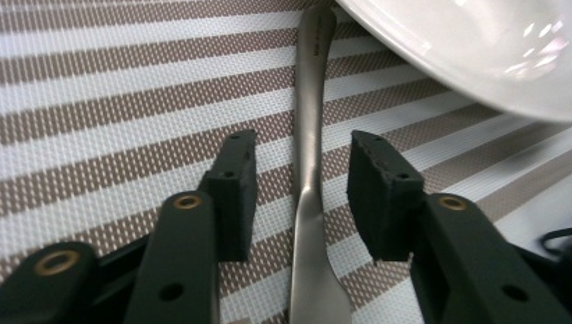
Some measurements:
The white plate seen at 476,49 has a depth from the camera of 0.179 meters.
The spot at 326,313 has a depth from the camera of 0.087 meters.
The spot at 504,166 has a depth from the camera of 0.154 meters.
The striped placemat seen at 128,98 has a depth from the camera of 0.110 meters.
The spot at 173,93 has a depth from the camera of 0.116 meters.
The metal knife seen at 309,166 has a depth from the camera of 0.106 meters.
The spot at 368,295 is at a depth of 0.106 meters.
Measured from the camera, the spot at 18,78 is 0.102 meters away.
